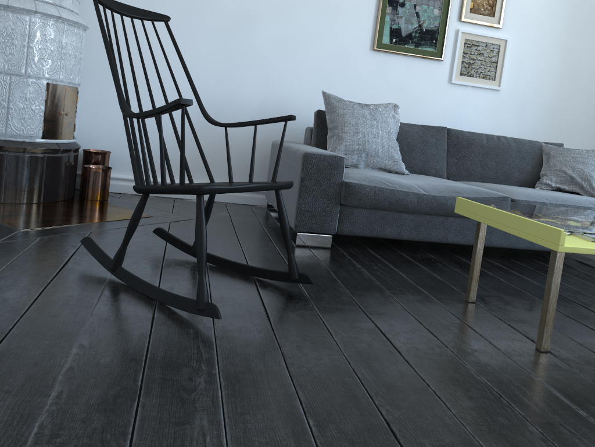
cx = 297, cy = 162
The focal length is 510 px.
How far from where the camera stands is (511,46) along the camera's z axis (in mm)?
3972

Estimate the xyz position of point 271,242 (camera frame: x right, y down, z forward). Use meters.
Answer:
(-0.13, 0.41, 2.59)

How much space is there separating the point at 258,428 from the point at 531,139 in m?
3.70

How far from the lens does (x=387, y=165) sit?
122 inches

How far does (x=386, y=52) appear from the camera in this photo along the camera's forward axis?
375 cm

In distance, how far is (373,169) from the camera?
3.10m

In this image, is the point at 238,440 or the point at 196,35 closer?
the point at 238,440

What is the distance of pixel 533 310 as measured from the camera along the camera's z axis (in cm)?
201

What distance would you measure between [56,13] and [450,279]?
2430 mm

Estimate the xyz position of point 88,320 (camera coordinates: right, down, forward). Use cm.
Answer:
(-58, 44, 142)

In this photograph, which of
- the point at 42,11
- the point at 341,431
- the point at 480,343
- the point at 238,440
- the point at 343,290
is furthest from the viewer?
the point at 42,11

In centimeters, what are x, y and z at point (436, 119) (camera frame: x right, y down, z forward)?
(106, -33, 390)

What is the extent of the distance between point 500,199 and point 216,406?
2118 millimetres

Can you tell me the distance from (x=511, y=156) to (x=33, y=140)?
9.97 feet

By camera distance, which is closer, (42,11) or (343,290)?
(343,290)

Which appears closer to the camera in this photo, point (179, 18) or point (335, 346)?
point (335, 346)

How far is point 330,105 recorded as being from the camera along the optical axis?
3181 millimetres

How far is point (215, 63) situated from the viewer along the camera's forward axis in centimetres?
353

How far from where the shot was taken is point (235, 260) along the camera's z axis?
2189 mm

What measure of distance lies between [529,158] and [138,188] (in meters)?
2.89

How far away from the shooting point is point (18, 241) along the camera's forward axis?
2070 millimetres

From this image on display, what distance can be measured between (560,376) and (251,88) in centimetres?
265

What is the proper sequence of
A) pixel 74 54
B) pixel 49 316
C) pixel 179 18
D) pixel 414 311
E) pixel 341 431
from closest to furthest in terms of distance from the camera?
1. pixel 341 431
2. pixel 49 316
3. pixel 414 311
4. pixel 74 54
5. pixel 179 18
